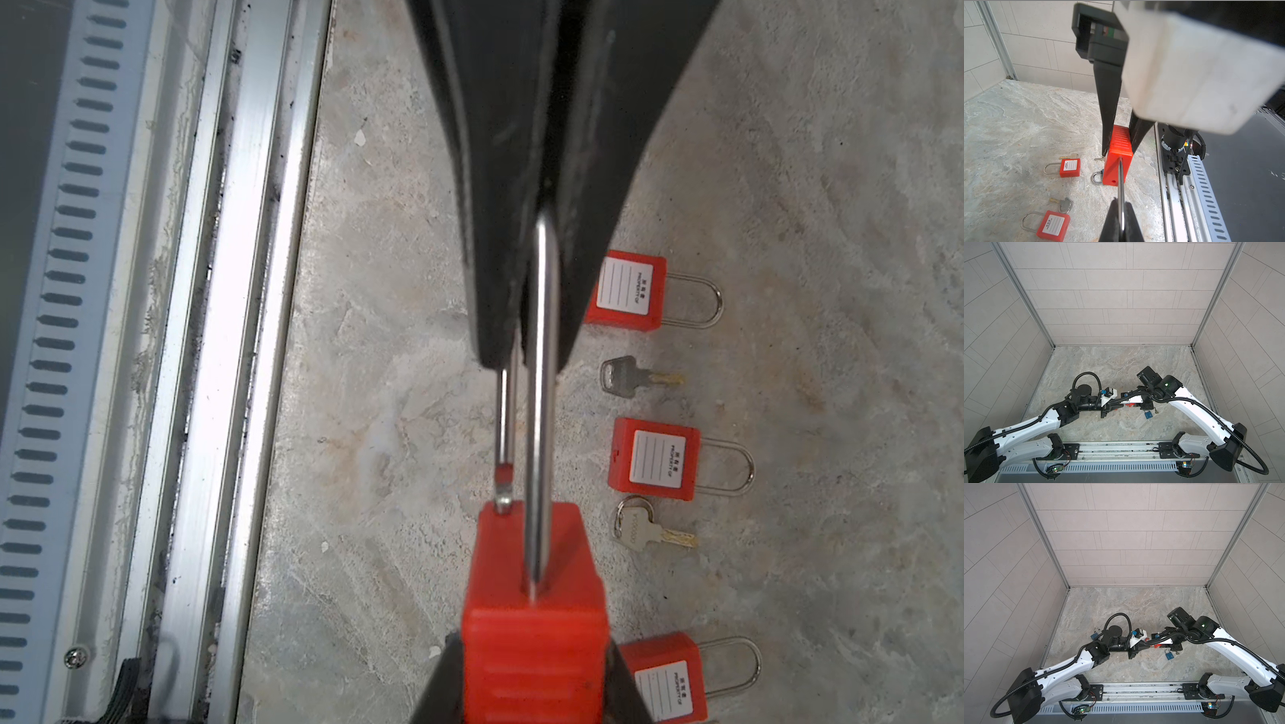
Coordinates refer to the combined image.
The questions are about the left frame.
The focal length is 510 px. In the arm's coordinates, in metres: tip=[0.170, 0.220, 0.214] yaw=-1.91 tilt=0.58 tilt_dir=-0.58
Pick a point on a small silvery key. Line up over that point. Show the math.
Small silvery key: at (643, 528)
Where the gripper would land: (510, 671)
Offset right in the image ≈ 0.110 m
Offset up in the image ≈ -0.014 m (as if seen from straight overhead; perspective puts the point's pixel above the landing spot)
Image right, in the arm's axes = (cos(yaw), sin(yaw)) = (cos(-1.91), sin(-1.91)) = (-0.333, -0.943)
Image up, in the arm's axes = (-sin(yaw), cos(yaw)) = (0.943, -0.333)
Move = offset right × image right + offset up × image up = 0.110 × (-0.333, -0.943) + (-0.014) × (0.943, -0.333) = (-0.050, -0.099) m
New position = tip + move = (0.170, 0.220) + (-0.050, -0.099) = (0.120, 0.121) m
Length of the move = √((-0.050)² + (-0.099)²) = 0.111 m
Lined up before the move (within 0.02 m)? 0.111 ≥ 0.02, so no
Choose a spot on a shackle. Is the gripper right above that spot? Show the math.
Shackle: at (542, 399)
Where the gripper would land: (510, 671)
Offset right in the image ≈ 0.000 m
Offset up in the image ≈ 0.045 m
Image right, in the arm's axes = (cos(yaw), sin(yaw)) = (cos(-1.91), sin(-1.91)) = (-0.333, -0.943)
Image up, in the arm's axes = (-sin(yaw), cos(yaw)) = (0.943, -0.333)
Move = offset right × image right + offset up × image up = 0.000 × (-0.333, -0.943) + 0.045 × (0.943, -0.333) = (0.042, -0.015) m
New position = tip + move = (0.170, 0.220) + (0.042, -0.015) = (0.212, 0.205) m
Length of the move = √(0.042² + (-0.015)²) = 0.045 m
Lined up (within 0.02 m)? 0.045 ≥ 0.02, so no
